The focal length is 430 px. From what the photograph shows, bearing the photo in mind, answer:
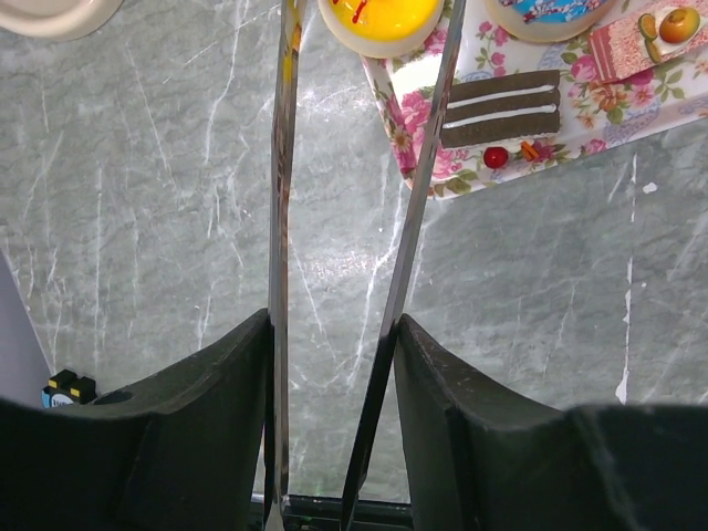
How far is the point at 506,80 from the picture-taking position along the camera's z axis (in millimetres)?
230

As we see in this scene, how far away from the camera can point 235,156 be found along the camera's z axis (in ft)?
1.012

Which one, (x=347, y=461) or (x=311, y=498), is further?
(x=311, y=498)

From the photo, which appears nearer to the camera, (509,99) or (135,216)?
(509,99)

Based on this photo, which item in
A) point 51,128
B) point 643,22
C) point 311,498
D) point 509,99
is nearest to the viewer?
point 643,22

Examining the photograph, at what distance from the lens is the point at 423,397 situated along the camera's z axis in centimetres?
8.7

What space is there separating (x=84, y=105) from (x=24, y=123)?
0.202ft

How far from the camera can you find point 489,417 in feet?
0.211

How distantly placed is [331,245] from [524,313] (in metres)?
0.143

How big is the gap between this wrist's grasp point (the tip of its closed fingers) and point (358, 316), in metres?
0.178

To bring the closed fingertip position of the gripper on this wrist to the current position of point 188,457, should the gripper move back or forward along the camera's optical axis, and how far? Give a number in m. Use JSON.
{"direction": "back", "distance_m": 0.078}

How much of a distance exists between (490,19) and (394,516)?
1.266 feet

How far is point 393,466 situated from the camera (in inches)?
14.35

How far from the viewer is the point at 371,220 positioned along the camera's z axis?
300 mm

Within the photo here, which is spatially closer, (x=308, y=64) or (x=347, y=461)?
(x=308, y=64)

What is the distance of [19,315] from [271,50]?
0.358m

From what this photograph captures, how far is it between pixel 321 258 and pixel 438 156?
0.110 metres

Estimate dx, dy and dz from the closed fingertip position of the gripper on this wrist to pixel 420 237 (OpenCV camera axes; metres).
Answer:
(0.052, -0.039, 0.146)

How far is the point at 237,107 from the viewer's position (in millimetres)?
297

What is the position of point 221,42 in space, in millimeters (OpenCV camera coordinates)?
(-87, -150, 285)

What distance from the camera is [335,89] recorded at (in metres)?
0.278

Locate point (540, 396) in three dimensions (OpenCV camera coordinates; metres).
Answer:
(0.136, 0.093, 0.312)

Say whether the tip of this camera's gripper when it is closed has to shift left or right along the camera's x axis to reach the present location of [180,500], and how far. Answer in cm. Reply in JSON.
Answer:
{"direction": "left", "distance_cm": 2.2}

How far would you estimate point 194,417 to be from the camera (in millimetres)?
74

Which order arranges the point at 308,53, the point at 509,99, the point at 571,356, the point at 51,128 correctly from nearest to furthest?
the point at 509,99 → the point at 308,53 → the point at 571,356 → the point at 51,128

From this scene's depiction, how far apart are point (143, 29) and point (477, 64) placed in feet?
0.741

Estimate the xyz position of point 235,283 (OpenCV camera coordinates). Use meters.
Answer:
(-0.093, 0.012, 0.343)
